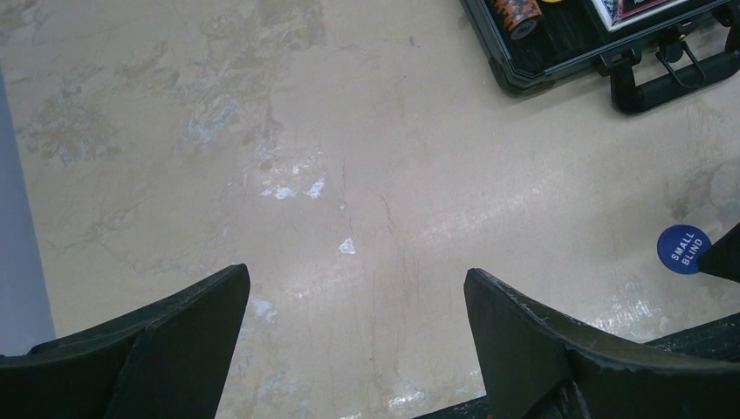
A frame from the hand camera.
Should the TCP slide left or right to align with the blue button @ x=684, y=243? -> right
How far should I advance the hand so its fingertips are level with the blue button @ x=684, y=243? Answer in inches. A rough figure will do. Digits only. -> 5
